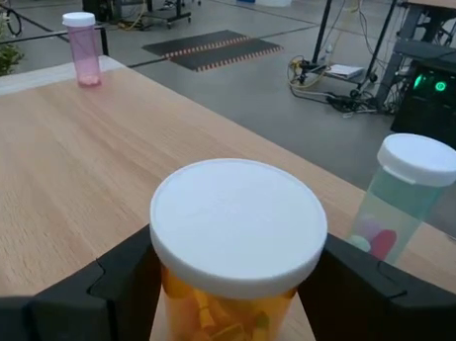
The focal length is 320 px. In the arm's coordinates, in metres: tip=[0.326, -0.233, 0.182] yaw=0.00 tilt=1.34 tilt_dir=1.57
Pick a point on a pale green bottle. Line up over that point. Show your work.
Pale green bottle: pixel (396, 198)
Going straight down, the gripper lands at: (226, 234)
Offset right in the image ≈ 0.065 m
Offset up in the image ≈ 0.017 m
Image right, in the arm's axes = (cos(yaw), sin(yaw)) = (cos(0.00), sin(0.00)) = (1.000, 0.000)
Image up, in the arm's axes = (-sin(yaw), cos(yaw)) = (0.000, 1.000)
Move = offset right × image right + offset up × image up = 0.065 × (1.000, 0.000) + 0.017 × (0.000, 1.000) = (0.065, 0.017) m
Target = tip + move = (0.326, -0.233) + (0.065, 0.017) = (0.391, -0.216) m
Length of the move = √(0.065² + 0.017²) = 0.067 m
Lined up before the move (within 0.02 m)? 0.067 ≥ 0.02, so no
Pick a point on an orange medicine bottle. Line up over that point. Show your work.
Orange medicine bottle: pixel (237, 246)
Going straight down, the gripper lands at: (226, 234)
Offset right in the image ≈ -0.001 m
Offset up in the image ≈ -0.026 m
Image right, in the arm's axes = (cos(yaw), sin(yaw)) = (cos(0.00), sin(0.00)) = (1.000, 0.000)
Image up, in the arm's axes = (-sin(yaw), cos(yaw)) = (0.000, 1.000)
Move = offset right × image right + offset up × image up = -0.001 × (1.000, 0.000) + (-0.026) × (0.000, 1.000) = (-0.001, -0.026) m
Target = tip + move = (0.326, -0.233) + (-0.001, -0.026) = (0.325, -0.259) m
Length of the move = √((-0.001)² + (-0.026)²) = 0.026 m
Lined up before the move (within 0.02 m)? 0.026 ≥ 0.02, so no
